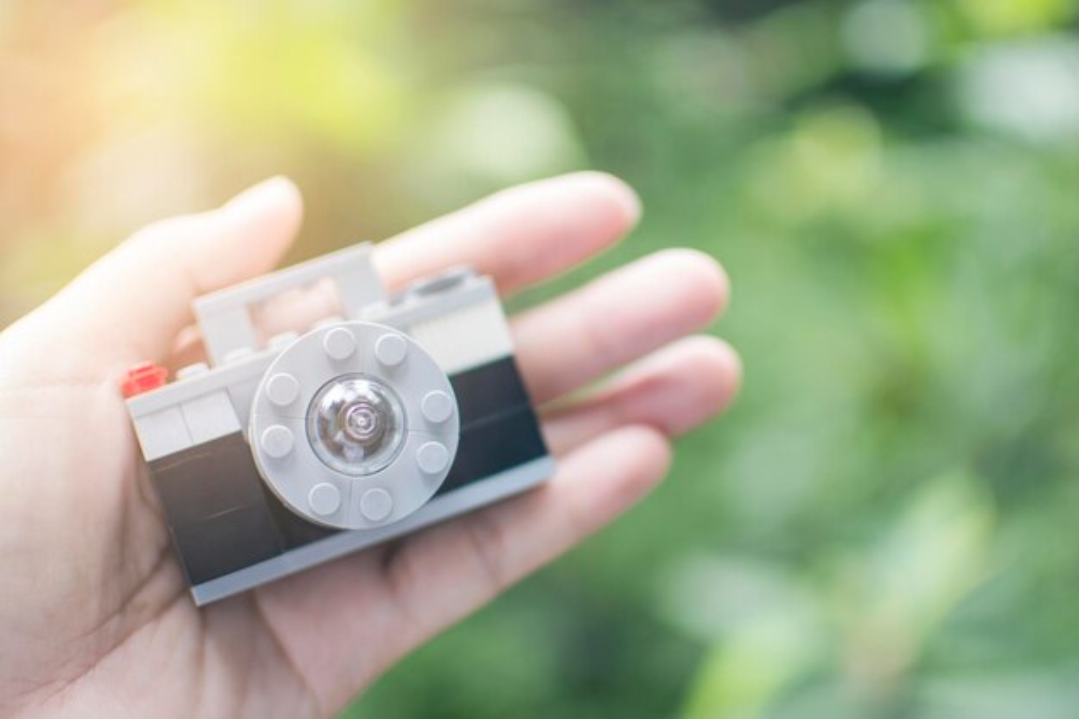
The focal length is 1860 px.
The span of the camera lens @ column 355, row 425 from edge to edge is 16 mm.
Measured across, the plastic toy camera @ column 335, row 421 comes to 62 mm.
The plastic toy camera @ column 335, row 421 lies at a distance from the camera lens @ column 355, row 425 of about 3 mm.
